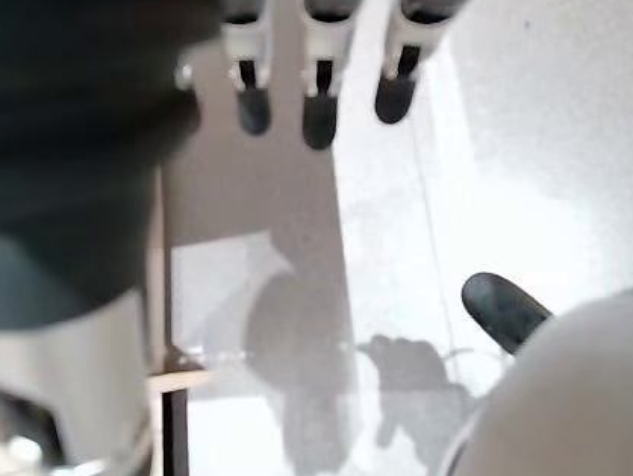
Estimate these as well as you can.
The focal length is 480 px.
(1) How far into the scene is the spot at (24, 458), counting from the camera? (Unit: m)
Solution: Close to 0.080 metres.
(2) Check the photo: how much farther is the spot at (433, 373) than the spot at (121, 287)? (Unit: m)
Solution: The spot at (433, 373) is farther by 0.550 metres.
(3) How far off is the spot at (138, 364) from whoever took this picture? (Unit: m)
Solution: Close to 0.083 metres.
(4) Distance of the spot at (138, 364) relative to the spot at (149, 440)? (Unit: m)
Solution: Roughly 0.026 metres.
